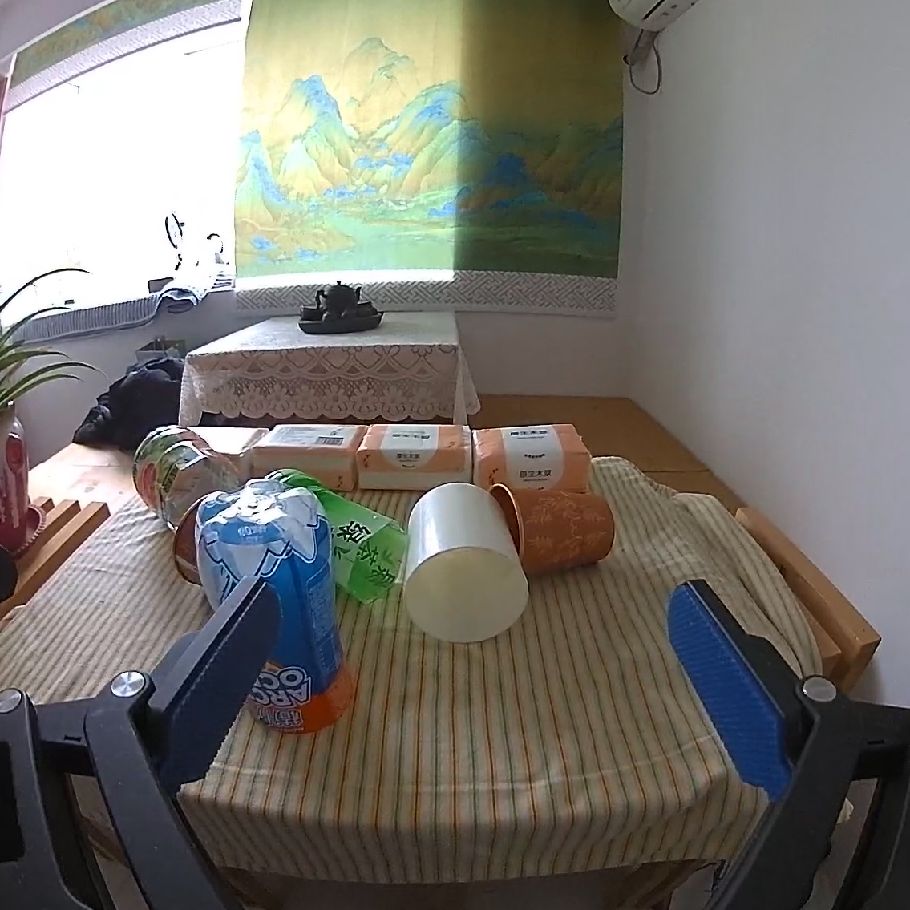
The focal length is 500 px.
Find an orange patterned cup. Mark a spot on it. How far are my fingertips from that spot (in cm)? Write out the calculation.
Where the fingertips would meet: pixel (475, 577), depth ~ 12.9 cm
Orange patterned cup: pixel (559, 532), depth ~ 34.0 cm
Forward = object depth - fingertip depth = 34.0 - 12.9 = 21.1 cm
Right of the fingertips ~ 6.0 cm
Down from the fingertips ~ 2.8 cm
Total distance = sqrt(forward**2 + right**2 + down**2) = sqrt(21.1**2 + 6.0**2 + 2.8**2) = 22.1 cm
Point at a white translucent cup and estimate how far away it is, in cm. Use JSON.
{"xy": [463, 568], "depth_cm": 27.8}
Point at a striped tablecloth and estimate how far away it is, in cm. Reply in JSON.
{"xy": [471, 729], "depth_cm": 23.3}
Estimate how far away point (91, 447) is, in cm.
131.5
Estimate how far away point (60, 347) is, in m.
1.69
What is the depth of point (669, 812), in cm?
18.0
